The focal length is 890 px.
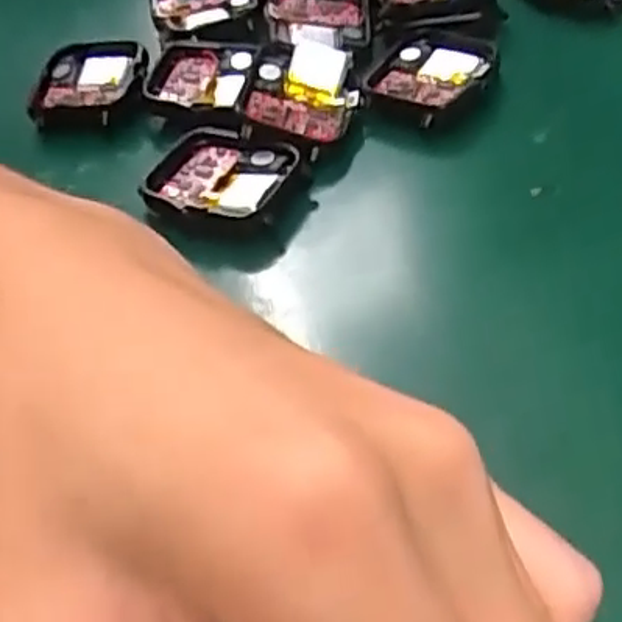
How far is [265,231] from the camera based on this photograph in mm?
264

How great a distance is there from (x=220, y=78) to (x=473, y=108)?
0.299 ft

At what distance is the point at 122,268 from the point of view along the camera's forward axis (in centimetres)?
18.0

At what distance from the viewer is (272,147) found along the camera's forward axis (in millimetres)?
282

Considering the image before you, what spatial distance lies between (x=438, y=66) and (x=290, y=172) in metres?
0.07

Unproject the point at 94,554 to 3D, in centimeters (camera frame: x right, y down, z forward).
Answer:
(-3.2, 3.6, 13.4)

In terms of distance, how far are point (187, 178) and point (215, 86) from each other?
0.05 metres

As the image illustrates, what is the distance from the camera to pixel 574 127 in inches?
11.45

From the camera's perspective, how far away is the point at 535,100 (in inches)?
11.70

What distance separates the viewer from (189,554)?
12.3 cm

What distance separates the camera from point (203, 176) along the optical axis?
0.927 feet

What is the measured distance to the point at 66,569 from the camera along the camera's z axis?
0.14m

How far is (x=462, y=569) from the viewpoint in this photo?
0.400 ft

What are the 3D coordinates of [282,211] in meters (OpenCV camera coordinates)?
(-0.008, -0.029, 0.264)

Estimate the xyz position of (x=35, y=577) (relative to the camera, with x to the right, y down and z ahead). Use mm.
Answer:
(-41, 40, 137)
